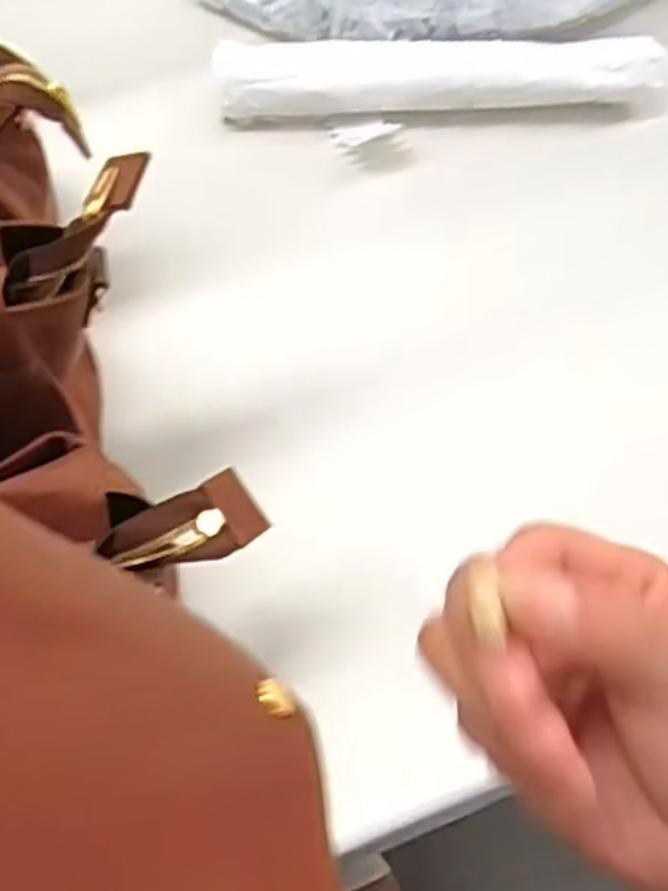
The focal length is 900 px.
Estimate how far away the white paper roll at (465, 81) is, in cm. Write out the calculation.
Edges: (216, 84), (665, 78)
Physical size ≈ 30.2 cm
Size in pixels = sqrt((665 - 216)^2 + (84 - 78)^2) = 449 px
Depth = focal length * physical size / size in pixels = 900 * 30.2 / 449 = 60.5 cm
